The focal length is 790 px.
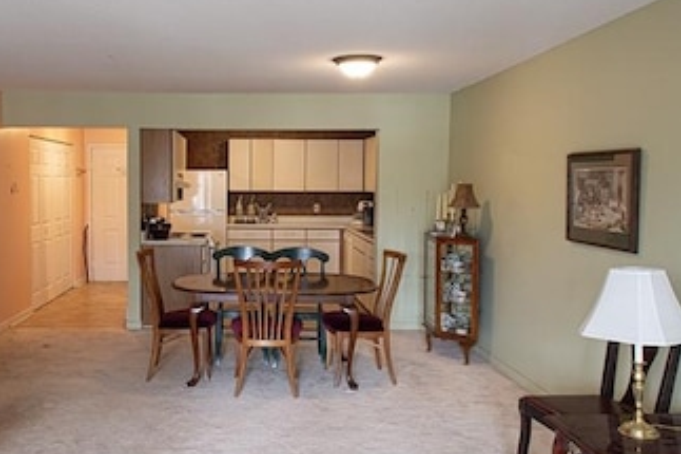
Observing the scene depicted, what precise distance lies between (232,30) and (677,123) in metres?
2.32

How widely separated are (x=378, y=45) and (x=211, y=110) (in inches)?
109

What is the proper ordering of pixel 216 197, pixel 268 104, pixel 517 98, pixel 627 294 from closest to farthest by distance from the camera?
pixel 627 294, pixel 517 98, pixel 268 104, pixel 216 197

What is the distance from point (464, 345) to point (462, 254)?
734 millimetres

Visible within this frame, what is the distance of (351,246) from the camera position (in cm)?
904

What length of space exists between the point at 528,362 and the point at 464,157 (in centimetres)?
223

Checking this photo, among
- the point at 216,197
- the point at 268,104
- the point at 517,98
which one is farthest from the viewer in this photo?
the point at 216,197

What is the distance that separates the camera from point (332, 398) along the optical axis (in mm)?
5225

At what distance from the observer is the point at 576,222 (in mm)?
4886

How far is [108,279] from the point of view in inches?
435

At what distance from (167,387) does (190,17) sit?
8.35ft

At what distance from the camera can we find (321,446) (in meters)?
4.23

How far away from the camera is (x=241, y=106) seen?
24.5 ft

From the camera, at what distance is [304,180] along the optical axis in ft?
31.4

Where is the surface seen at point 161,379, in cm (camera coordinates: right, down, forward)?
(-130, 110, 558)

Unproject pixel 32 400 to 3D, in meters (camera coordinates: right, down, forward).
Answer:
(-2.00, 1.12, 4.90)

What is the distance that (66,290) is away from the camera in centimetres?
979

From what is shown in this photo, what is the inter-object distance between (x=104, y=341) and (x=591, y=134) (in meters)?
4.42

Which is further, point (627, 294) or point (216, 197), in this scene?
point (216, 197)

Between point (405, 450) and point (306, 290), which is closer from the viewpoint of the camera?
point (405, 450)

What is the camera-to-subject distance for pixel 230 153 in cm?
952

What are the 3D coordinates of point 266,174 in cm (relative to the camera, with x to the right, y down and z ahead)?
(-90, -63, 954)

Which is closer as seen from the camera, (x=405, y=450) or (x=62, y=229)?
(x=405, y=450)
